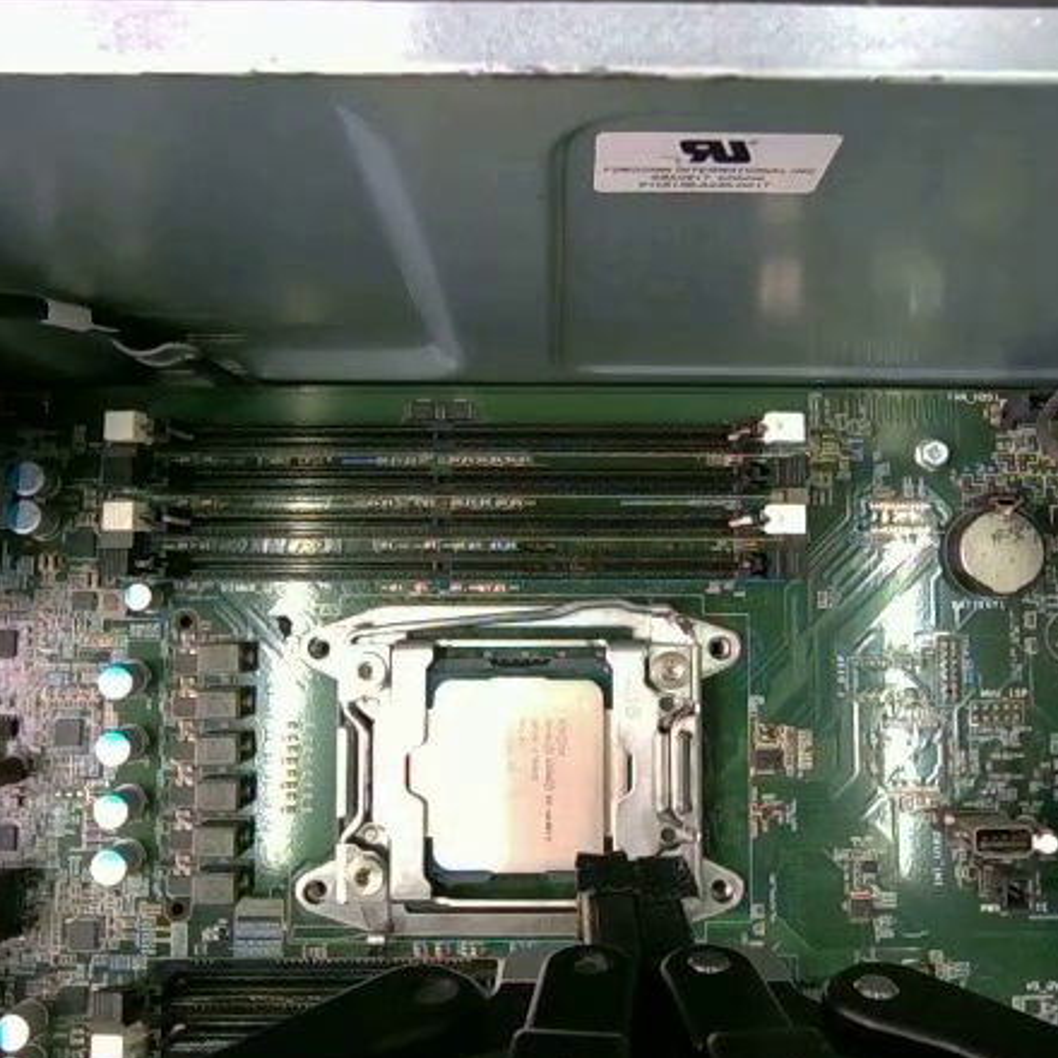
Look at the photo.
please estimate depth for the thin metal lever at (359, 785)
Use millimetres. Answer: 216 millimetres, roughly.
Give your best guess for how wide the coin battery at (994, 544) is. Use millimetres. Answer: Approximately 23 millimetres.
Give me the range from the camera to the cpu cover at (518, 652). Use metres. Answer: Its depth is about 0.222 metres.
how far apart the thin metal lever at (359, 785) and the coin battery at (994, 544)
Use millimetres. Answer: My estimate is 158 millimetres.
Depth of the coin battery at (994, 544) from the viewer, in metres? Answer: Approximately 0.223 metres.
